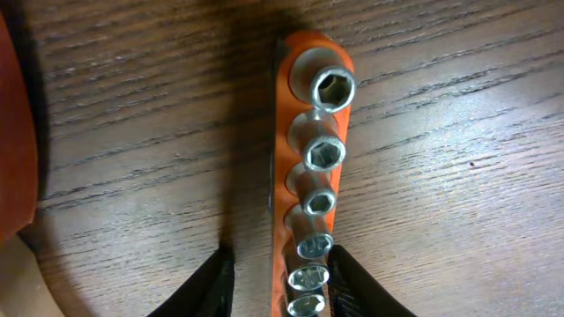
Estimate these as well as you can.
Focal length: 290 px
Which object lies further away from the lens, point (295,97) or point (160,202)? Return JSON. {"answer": "point (160,202)"}
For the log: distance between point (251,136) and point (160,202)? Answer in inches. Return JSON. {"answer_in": 1.3}
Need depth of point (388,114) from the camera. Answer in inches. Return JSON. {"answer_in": 3.0}
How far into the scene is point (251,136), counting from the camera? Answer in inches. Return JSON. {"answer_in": 2.9}
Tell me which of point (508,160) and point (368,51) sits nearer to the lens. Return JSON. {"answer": "point (368,51)"}
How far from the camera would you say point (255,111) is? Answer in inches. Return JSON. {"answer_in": 2.8}
